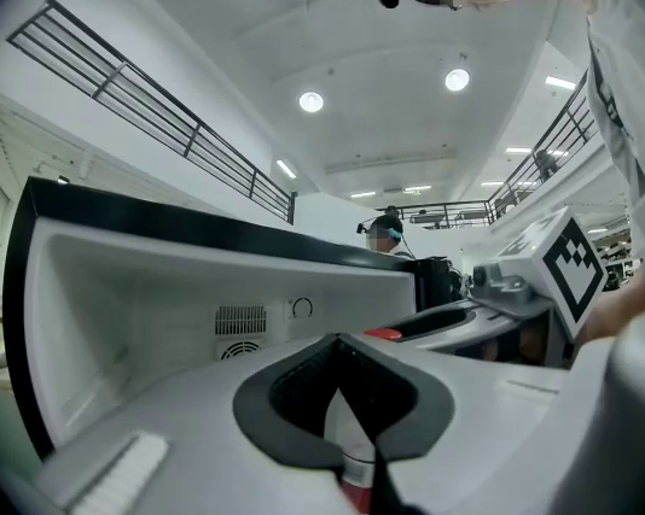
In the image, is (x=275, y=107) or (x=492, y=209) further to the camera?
(x=492, y=209)

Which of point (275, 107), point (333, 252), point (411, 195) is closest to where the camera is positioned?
point (333, 252)

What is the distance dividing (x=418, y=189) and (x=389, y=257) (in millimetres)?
8875

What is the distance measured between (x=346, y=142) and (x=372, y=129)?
3.289 feet

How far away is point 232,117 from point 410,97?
14.602ft

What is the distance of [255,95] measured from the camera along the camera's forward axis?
10.606 ft

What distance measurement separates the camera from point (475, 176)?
545.8cm

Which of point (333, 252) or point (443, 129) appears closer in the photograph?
point (333, 252)

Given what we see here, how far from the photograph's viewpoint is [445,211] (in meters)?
5.141

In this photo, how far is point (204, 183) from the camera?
2.423 metres

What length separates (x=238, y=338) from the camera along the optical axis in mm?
285

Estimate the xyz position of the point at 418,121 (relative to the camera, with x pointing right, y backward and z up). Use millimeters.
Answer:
(2828, -4126, 4067)

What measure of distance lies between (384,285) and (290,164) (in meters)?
6.218

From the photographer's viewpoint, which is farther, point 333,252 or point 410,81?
point 410,81

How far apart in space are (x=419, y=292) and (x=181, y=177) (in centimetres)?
299.1

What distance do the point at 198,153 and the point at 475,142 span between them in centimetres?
780.3

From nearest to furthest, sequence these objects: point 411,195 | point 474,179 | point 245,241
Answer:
point 245,241 → point 474,179 → point 411,195

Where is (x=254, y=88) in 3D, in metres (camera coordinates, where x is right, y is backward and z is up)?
(-1.686, -3.127, 3.911)

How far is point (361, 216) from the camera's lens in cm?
438.5

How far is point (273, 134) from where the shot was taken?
4.142 m

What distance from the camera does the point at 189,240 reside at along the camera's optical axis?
95 millimetres

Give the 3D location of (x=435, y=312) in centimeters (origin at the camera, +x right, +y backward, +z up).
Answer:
(10.6, -15.1, -5.5)

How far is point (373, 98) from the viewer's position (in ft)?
12.031
